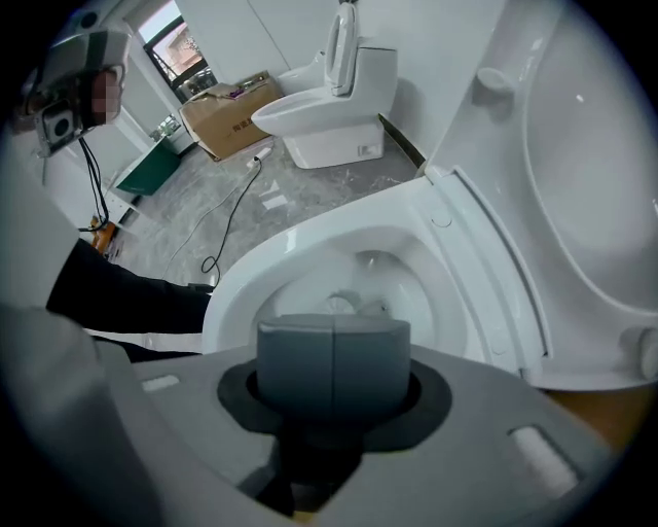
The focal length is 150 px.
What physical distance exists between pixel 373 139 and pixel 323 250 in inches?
35.26

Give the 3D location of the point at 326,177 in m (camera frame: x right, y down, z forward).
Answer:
(-0.025, -0.491, 0.867)

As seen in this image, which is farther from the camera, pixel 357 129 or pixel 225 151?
pixel 225 151

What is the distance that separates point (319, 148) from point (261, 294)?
2.930 ft

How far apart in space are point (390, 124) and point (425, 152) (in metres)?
0.443

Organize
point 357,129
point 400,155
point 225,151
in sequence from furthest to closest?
point 225,151, point 400,155, point 357,129

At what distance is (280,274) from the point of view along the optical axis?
0.260m

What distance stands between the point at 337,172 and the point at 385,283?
2.556 ft

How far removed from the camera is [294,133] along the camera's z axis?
68.4cm

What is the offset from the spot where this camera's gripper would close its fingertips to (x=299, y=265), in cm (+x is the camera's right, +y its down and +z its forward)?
(-4.6, -4.4, 15.6)

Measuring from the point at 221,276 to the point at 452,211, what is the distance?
980 millimetres

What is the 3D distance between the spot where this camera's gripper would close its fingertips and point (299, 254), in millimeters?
153

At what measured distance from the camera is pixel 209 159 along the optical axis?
1375 mm

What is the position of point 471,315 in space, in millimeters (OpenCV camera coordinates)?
(186, 74, 156)

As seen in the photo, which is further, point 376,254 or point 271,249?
point 376,254

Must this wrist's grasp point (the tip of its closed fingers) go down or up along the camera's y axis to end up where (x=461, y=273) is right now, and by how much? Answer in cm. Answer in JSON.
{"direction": "up", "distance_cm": 3.5}

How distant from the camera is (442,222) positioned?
0.193m

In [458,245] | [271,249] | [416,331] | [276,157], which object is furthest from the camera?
[276,157]

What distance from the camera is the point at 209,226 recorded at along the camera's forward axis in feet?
3.006

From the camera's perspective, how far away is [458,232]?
18.1 centimetres

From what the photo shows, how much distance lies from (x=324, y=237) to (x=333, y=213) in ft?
0.144

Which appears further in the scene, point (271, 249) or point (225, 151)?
point (225, 151)

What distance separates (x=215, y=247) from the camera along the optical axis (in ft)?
2.739

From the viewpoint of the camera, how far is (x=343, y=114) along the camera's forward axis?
58.4cm

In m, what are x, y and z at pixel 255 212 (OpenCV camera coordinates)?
(-0.454, -0.284, 0.864)

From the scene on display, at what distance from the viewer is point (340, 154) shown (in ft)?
2.736

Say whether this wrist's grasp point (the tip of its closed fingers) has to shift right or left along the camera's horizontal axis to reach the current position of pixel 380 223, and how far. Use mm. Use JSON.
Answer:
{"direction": "right", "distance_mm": 84}
